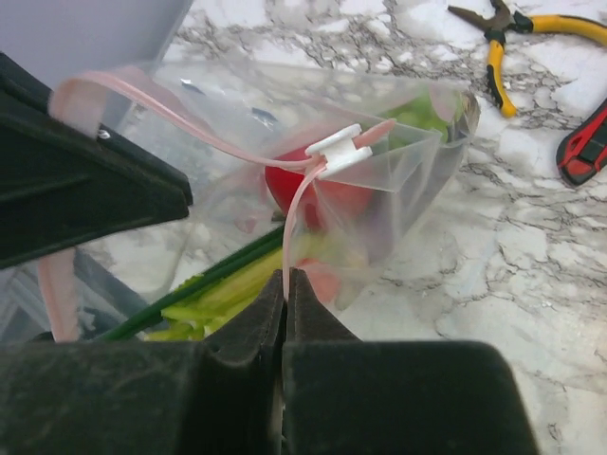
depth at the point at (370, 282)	15 inches.
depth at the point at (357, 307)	15 inches.
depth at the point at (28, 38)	18 inches.
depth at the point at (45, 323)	21 inches.
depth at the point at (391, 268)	15 inches.
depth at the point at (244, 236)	17 inches.
